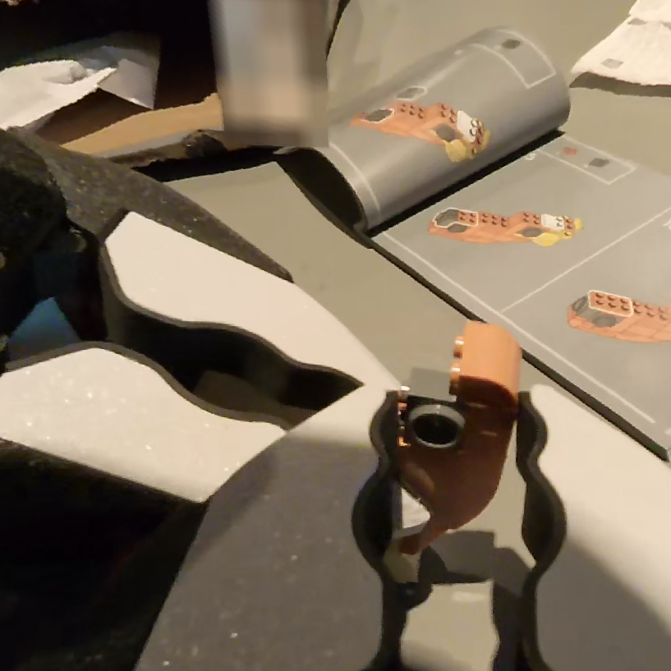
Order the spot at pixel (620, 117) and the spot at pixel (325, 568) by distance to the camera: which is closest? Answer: spot at pixel (325, 568)
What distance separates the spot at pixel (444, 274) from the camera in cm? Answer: 29.2
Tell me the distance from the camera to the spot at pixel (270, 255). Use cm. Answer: 34.7
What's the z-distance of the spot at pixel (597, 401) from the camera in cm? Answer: 21.4
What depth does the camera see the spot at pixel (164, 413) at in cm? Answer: 14.1
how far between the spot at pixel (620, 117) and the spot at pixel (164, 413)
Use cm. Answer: 32.4
